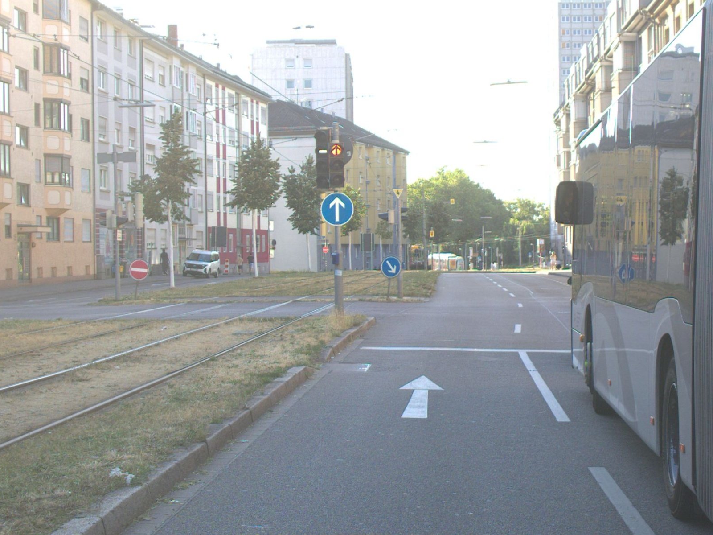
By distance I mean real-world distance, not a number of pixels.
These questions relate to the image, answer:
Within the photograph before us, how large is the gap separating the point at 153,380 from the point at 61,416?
3789 mm

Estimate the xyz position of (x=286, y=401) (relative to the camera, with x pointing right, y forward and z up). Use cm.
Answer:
(-69, 1516, -132)

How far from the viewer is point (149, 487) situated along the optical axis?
883 cm

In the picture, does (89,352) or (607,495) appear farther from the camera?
(89,352)

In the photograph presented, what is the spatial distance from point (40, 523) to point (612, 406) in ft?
25.2

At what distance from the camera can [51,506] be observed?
27.0ft

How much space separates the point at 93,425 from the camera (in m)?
12.8

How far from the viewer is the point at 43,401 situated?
15465 millimetres

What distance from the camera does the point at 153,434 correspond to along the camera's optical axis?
1143 cm

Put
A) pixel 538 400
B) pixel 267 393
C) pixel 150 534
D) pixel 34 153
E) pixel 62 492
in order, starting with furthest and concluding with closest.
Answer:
1. pixel 34 153
2. pixel 538 400
3. pixel 267 393
4. pixel 62 492
5. pixel 150 534

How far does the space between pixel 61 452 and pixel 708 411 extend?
4995 millimetres

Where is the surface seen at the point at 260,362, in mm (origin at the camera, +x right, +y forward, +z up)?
(-1254, 20045, -1241)

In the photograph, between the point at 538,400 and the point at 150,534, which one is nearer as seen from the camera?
the point at 150,534

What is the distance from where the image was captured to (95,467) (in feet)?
31.6

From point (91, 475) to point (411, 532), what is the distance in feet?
7.18

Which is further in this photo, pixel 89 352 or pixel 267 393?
pixel 89 352

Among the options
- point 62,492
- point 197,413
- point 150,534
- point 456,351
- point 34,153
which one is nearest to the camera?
point 150,534

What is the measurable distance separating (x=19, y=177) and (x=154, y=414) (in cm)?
5642

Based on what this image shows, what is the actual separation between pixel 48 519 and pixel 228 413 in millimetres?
5030

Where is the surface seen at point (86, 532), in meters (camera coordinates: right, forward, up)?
(-1.31, 7.40, -1.28)

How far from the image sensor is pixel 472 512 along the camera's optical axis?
894 centimetres

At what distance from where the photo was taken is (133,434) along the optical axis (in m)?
11.5

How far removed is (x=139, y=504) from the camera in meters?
8.38
